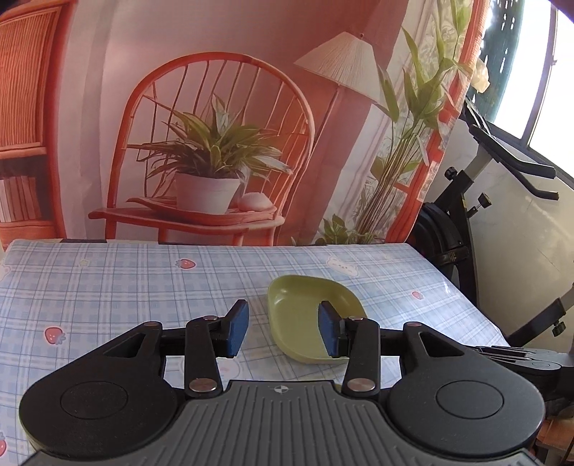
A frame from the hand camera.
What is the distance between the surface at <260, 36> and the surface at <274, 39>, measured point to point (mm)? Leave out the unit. 26
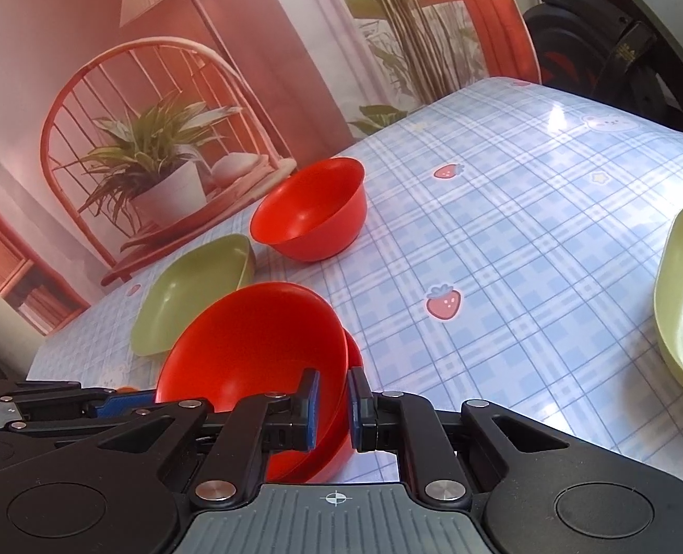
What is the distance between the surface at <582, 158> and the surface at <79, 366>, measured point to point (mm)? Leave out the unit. 654
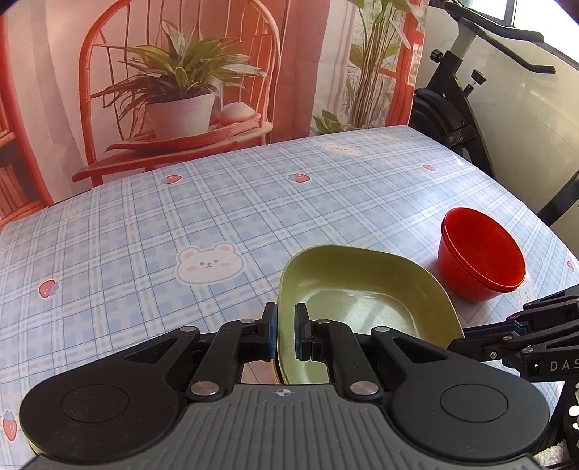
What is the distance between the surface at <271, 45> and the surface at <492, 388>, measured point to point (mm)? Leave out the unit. 584
